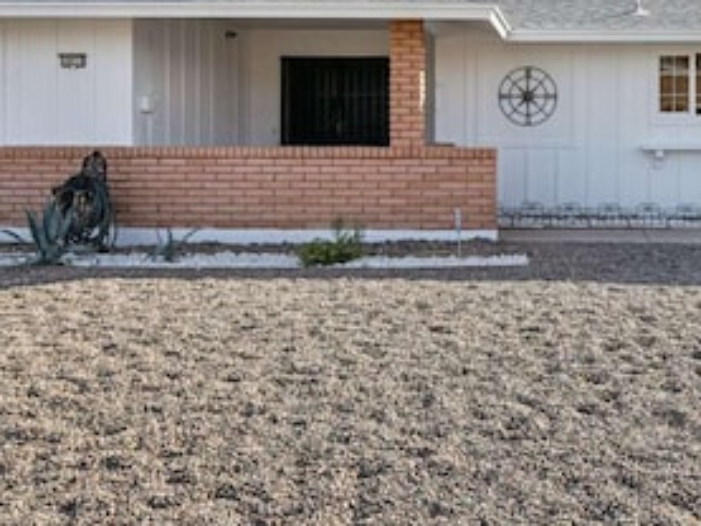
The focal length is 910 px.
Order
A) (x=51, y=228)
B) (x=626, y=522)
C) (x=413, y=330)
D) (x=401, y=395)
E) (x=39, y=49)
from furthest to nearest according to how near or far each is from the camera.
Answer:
(x=39, y=49)
(x=51, y=228)
(x=413, y=330)
(x=401, y=395)
(x=626, y=522)

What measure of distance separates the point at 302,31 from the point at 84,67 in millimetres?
4144

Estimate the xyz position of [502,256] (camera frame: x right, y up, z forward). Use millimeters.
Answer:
(1581, 64, 9346)

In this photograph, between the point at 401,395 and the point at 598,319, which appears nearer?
the point at 401,395

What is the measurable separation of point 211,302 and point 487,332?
8.10 feet

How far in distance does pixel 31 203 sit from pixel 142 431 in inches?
296

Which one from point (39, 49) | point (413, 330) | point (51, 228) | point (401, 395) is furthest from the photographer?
point (39, 49)

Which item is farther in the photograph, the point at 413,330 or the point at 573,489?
the point at 413,330

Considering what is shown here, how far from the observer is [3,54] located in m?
11.8

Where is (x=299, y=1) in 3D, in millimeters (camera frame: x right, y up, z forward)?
(-557, 2974, 10335)

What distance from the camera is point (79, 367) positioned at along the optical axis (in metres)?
5.76

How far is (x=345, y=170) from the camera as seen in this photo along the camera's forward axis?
10.7 meters

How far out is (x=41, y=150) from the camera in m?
11.4

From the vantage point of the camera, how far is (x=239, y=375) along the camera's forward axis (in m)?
5.47

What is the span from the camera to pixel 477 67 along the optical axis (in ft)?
43.3

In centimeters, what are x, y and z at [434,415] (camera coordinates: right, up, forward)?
(43, -75, 460)

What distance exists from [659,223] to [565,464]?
8857 millimetres

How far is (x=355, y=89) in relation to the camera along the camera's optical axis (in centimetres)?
1490

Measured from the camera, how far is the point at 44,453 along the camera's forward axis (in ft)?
14.4

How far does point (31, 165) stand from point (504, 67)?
637 centimetres

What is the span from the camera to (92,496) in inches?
153

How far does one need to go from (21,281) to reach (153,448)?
4988 mm

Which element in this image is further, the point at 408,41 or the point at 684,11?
the point at 684,11
